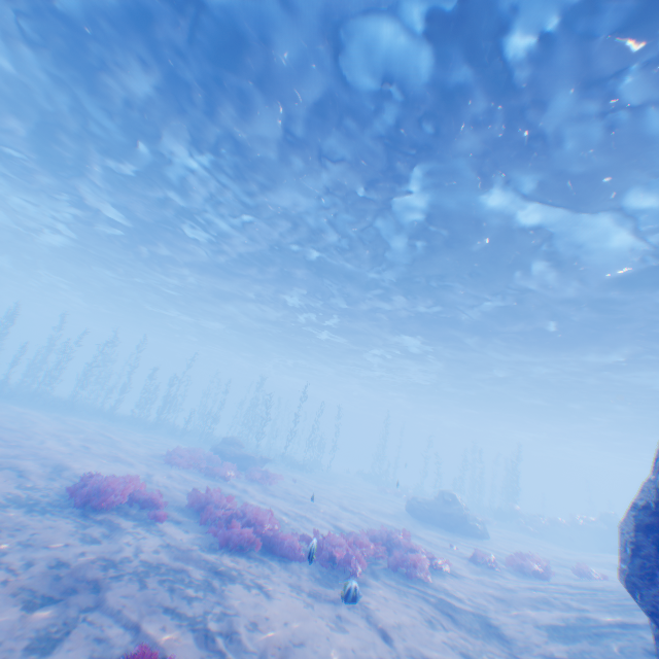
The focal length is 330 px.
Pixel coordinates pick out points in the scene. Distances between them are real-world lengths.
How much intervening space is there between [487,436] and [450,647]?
7304 centimetres

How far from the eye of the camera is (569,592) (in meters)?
10.2

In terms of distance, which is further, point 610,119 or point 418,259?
point 418,259

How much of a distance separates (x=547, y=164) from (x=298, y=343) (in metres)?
30.7

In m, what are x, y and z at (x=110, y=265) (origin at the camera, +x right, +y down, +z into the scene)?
(-19.56, -5.75, 29.45)

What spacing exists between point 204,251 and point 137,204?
465 centimetres

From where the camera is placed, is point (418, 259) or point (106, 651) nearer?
point (106, 651)

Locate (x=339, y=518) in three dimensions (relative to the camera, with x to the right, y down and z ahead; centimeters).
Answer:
(45, 871, 1520)

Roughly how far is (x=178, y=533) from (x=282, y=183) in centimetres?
1289

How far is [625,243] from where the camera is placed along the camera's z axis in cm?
1235

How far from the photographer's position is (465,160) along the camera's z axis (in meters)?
10.8

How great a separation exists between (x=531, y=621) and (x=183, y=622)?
8322 millimetres

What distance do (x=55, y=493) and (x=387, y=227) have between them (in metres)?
14.8

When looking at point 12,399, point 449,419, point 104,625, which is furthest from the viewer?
point 449,419

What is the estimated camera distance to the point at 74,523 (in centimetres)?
744

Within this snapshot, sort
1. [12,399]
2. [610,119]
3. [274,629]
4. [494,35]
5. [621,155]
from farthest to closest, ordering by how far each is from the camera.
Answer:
[12,399] > [621,155] > [610,119] > [494,35] > [274,629]

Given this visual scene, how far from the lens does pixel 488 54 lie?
26.2ft

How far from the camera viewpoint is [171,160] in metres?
14.5

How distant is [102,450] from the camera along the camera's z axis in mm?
15914

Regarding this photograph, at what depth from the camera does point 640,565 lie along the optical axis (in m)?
5.71

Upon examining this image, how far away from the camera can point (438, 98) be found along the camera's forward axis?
924 centimetres

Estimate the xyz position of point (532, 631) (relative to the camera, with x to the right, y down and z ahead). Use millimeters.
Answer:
(4701, 6986, 7617)

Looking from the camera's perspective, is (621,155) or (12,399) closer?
(621,155)
